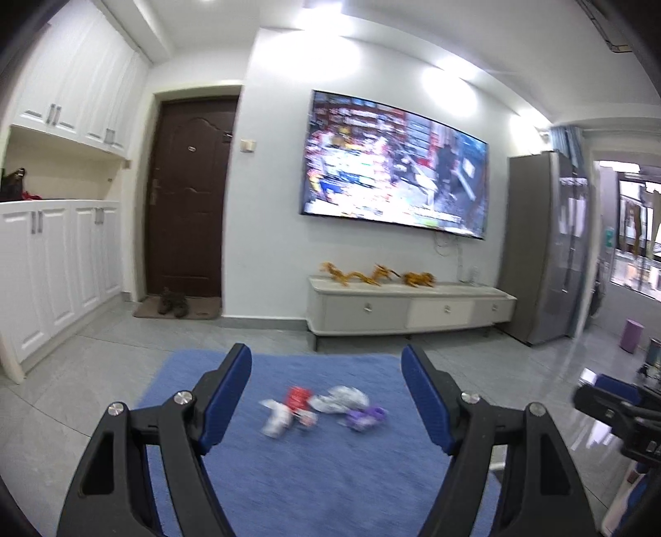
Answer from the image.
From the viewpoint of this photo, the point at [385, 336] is 1.84 m away.
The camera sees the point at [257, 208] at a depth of 1.55 m.
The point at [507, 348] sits 1.66 m from the camera.
